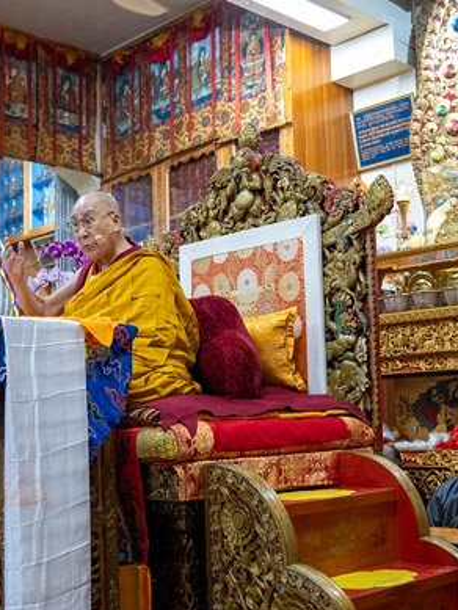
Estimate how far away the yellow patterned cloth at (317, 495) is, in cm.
328.1
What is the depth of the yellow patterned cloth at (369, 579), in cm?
303.3
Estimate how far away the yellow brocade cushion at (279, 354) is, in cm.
409.0
